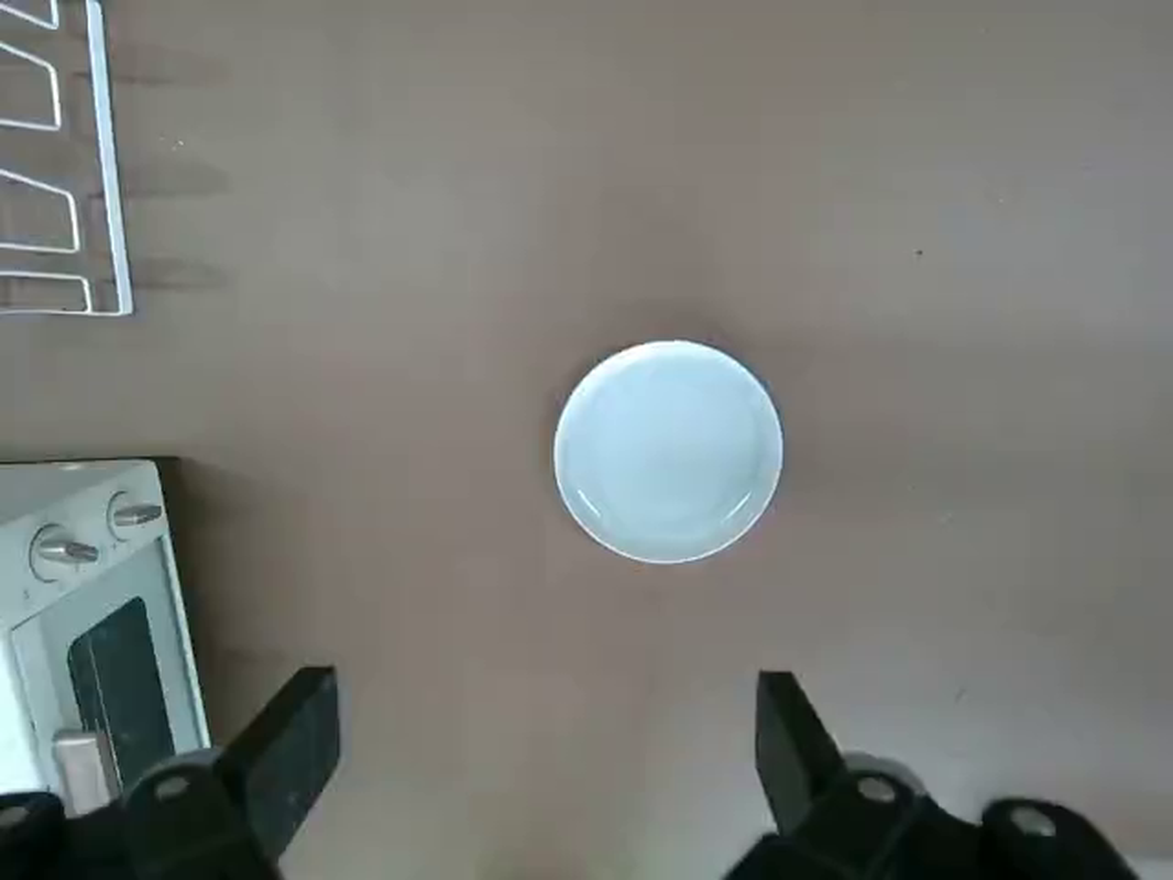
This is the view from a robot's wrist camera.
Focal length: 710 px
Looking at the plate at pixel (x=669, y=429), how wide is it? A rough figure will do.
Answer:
7 inches
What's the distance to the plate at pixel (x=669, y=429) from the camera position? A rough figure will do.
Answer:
23 inches
